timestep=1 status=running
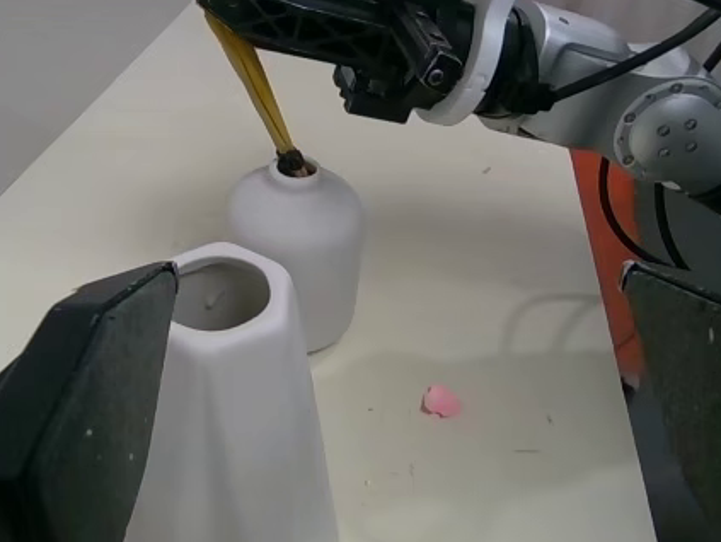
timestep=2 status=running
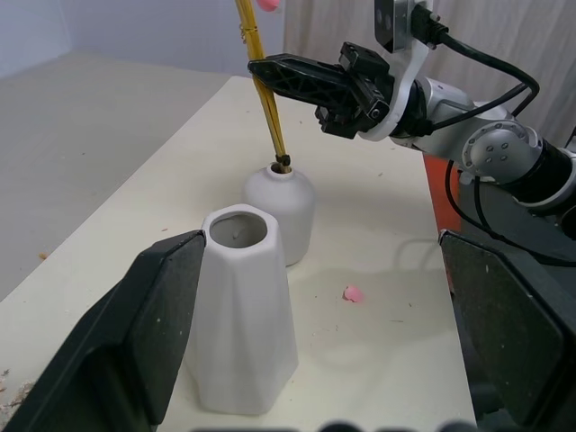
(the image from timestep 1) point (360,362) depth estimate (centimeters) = 34.5
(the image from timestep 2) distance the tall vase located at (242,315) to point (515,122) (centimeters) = 25.5
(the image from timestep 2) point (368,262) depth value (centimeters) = 35.7
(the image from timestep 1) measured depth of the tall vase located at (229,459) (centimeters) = 18.5
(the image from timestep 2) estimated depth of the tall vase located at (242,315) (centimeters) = 18.9
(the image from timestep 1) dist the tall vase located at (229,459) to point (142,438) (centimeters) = 10.3
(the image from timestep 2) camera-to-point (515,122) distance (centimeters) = 27.5
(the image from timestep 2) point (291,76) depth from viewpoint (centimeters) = 25.1
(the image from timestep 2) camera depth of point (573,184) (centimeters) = 29.2
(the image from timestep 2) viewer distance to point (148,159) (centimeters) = 46.9
